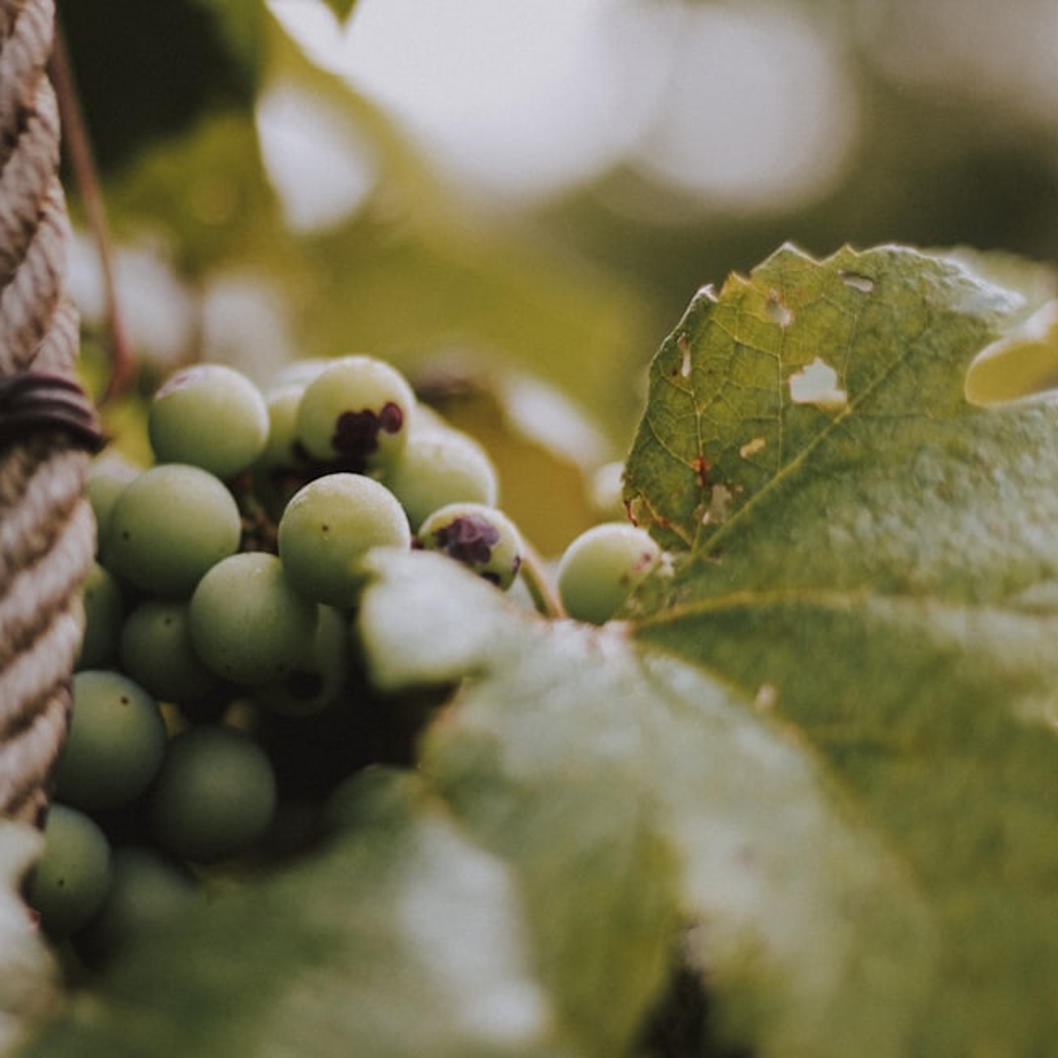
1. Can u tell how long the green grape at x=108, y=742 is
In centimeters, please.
1.5 cm.
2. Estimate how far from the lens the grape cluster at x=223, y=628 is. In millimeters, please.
182 mm.
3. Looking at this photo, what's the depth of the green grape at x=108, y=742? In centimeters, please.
18.0 cm.
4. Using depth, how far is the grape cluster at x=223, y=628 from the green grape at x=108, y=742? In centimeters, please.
1.7 cm.
